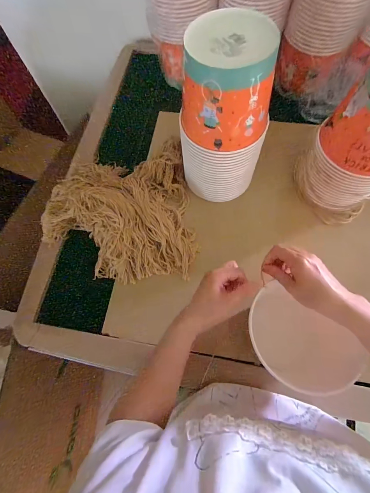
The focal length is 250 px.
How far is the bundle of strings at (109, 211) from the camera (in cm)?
55.0
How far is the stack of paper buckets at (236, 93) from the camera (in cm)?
45.7
